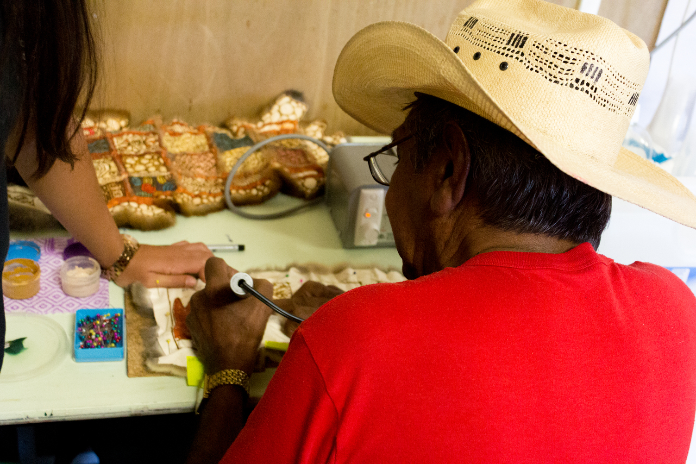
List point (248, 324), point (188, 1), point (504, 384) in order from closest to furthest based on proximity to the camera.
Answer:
point (504, 384), point (248, 324), point (188, 1)

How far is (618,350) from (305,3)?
1.18 metres

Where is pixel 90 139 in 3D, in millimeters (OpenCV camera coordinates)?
(-671, -242, 1437)

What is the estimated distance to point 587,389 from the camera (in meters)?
0.58

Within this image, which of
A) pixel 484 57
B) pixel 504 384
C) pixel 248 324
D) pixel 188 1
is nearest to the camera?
pixel 504 384

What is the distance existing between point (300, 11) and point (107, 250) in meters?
0.79

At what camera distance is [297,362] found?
0.59 m

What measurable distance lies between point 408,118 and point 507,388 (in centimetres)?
41

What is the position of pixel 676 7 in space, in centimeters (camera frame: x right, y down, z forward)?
(98, -67, 164)

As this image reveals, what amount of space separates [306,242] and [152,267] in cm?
38

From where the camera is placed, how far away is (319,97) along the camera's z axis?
1.62 metres

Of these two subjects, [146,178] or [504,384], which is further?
[146,178]

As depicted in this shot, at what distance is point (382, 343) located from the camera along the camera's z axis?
558 mm

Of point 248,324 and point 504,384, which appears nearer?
point 504,384

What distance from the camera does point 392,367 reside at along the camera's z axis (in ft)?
1.82

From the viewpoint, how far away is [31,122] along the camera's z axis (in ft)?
2.69

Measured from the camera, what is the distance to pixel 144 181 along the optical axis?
137cm

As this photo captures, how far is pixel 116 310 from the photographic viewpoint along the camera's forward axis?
100 cm

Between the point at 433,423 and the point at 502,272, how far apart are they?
184 millimetres

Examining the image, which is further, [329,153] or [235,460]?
[329,153]

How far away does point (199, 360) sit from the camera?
0.95m

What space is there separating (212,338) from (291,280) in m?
0.27

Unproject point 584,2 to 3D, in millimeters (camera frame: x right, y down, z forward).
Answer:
(675, -655, 1574)
